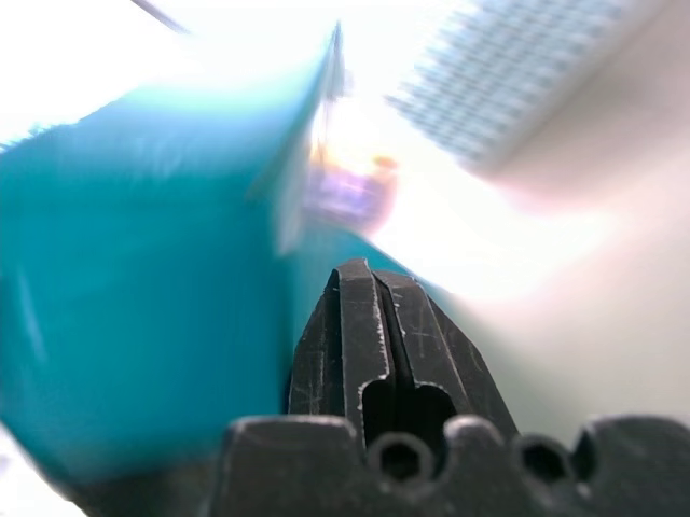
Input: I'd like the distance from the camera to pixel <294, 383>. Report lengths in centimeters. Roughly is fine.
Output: Around 6 centimeters.
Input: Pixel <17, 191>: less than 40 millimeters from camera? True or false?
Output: False.
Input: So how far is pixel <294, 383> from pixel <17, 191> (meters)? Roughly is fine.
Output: Estimated: 0.07 meters.
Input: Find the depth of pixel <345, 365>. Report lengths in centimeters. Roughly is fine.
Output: 6 centimeters, roughly.
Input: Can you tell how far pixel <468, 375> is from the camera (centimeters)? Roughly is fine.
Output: 6 centimeters, roughly.
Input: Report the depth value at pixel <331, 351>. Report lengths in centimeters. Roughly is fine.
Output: Looks like 7 centimeters.
